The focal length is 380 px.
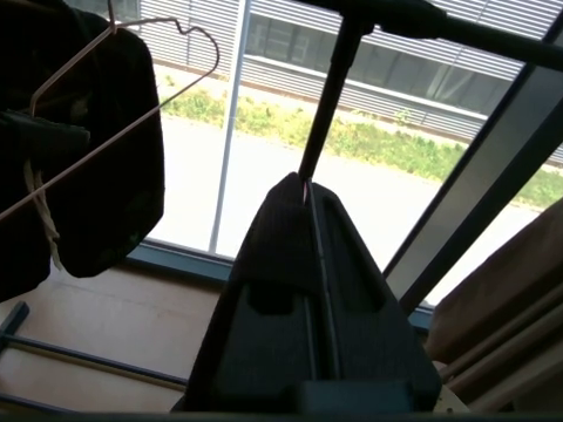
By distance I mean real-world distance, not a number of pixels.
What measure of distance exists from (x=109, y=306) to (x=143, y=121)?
960 mm

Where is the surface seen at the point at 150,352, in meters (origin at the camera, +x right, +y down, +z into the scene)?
(-0.438, 0.475, 1.260)

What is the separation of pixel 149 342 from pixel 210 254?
16.78 inches

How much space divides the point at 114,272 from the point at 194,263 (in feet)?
0.994

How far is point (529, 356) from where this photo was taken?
106.5 cm

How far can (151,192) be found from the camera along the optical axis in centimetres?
72.3

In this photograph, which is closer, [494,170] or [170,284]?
[494,170]

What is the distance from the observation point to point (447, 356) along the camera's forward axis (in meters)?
1.303

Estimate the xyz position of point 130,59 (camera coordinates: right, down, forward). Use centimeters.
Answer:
(-21.7, -21.9, 53.9)

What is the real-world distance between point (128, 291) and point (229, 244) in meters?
0.444

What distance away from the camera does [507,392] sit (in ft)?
3.701

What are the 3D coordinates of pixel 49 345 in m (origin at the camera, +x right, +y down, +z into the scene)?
(-0.736, 0.427, 1.178)

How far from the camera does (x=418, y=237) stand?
1176 mm

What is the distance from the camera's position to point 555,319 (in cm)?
95.8

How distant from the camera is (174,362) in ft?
4.111

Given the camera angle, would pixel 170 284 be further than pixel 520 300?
Yes

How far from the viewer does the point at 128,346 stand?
125.3cm

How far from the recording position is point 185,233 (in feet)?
5.342

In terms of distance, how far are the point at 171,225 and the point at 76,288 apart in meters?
0.440

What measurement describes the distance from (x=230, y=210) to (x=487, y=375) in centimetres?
104.5
